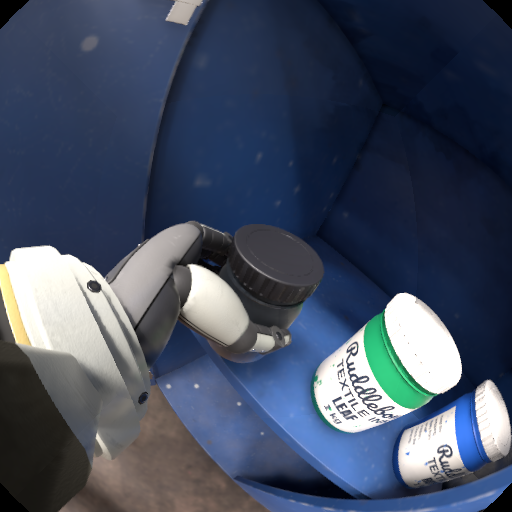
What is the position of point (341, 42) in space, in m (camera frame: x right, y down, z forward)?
(0.119, -0.298, 0.157)

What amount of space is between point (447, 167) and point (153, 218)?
0.535 meters

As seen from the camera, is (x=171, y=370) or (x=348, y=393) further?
(x=171, y=370)

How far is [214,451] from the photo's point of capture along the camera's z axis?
353mm

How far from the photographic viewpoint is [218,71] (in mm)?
127

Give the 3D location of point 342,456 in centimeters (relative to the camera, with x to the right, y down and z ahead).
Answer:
(8.9, 20.7, 12.6)

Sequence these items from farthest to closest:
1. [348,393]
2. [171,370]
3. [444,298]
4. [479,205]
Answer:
[171,370] → [444,298] → [479,205] → [348,393]

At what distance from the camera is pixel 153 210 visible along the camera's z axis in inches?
7.32

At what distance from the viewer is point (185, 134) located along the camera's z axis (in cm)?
15.6

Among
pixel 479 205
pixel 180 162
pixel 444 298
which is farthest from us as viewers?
pixel 444 298

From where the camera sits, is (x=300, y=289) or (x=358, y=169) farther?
(x=358, y=169)

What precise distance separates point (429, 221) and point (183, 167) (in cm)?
46.9

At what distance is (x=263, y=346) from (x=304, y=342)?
0.545 ft

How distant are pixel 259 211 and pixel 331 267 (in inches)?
8.57

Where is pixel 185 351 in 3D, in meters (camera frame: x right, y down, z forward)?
(-0.181, 0.245, 0.469)

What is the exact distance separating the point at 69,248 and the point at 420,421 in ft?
1.422

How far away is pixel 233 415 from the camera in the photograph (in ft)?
1.498

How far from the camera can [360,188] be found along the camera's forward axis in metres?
0.429

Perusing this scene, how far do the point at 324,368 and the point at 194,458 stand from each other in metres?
0.531

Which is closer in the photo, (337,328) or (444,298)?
(337,328)

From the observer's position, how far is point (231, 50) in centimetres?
11.6

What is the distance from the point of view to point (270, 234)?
13.7 centimetres

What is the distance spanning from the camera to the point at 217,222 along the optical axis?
0.263 metres
